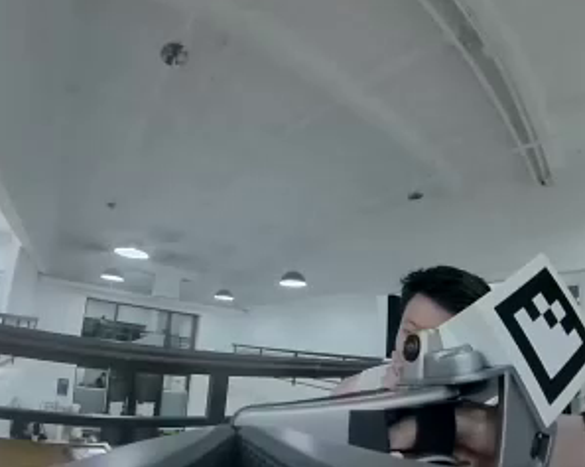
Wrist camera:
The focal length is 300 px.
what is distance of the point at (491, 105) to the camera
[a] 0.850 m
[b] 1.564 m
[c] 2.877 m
[c]
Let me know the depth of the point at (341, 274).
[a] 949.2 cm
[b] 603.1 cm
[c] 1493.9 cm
[b]
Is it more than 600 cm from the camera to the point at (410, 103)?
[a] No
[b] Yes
[a]
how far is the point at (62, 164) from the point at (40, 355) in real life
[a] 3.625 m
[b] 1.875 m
[a]
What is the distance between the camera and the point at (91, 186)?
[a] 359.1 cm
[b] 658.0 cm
[a]
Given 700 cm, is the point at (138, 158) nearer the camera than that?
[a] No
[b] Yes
[b]
